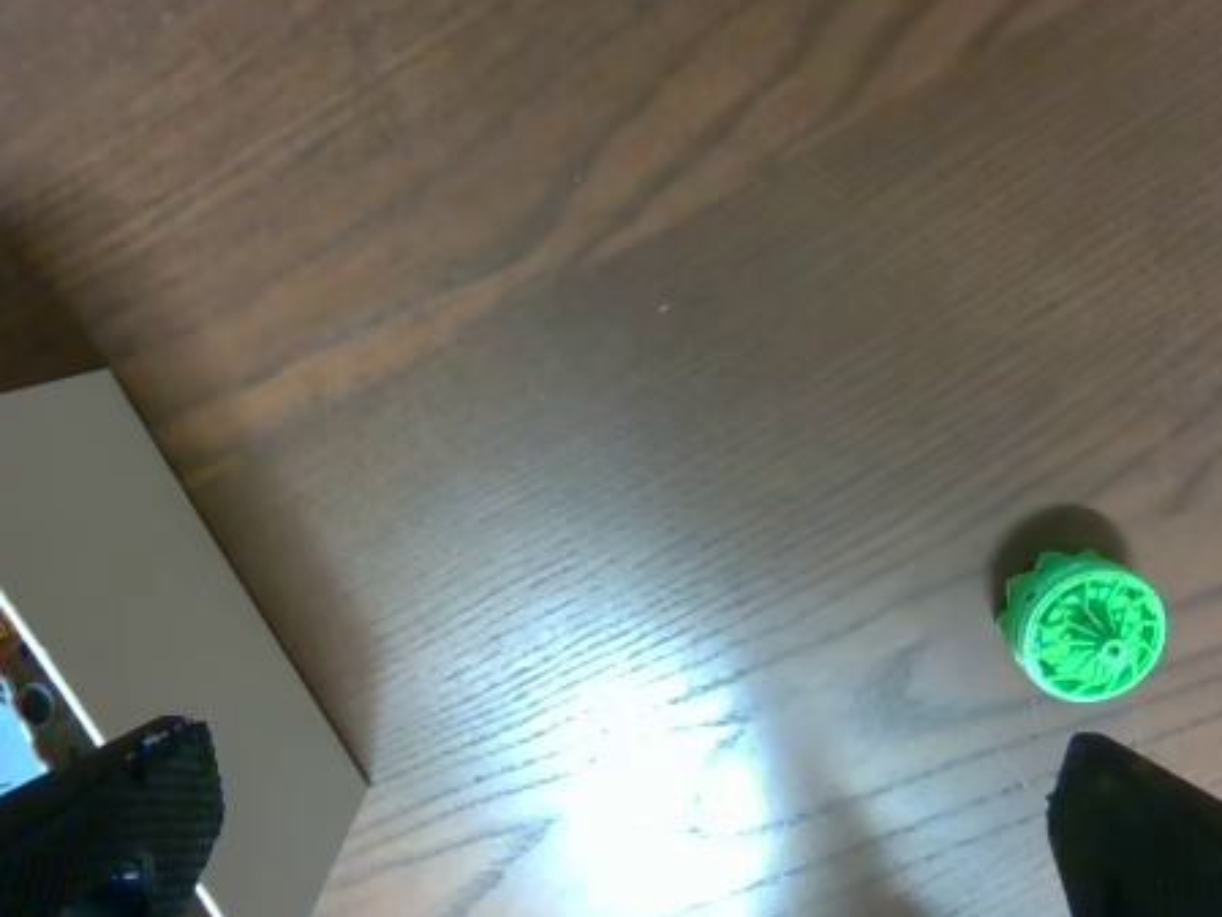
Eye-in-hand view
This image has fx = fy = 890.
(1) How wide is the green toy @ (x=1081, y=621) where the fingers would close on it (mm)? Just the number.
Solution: 53
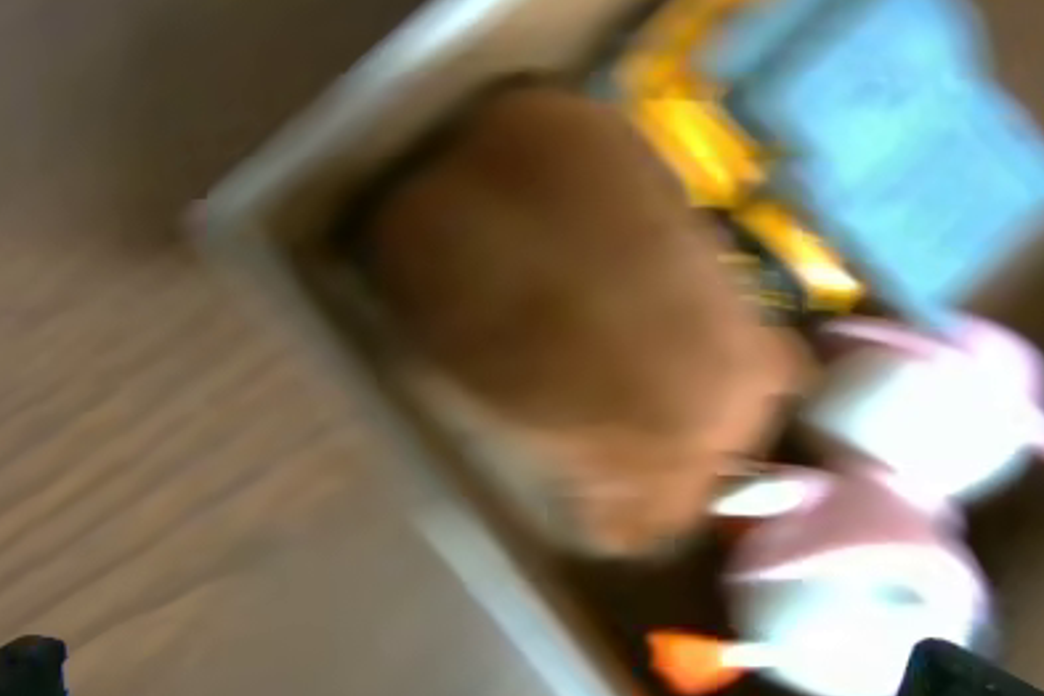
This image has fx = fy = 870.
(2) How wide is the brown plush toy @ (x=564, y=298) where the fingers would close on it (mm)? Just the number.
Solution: 62
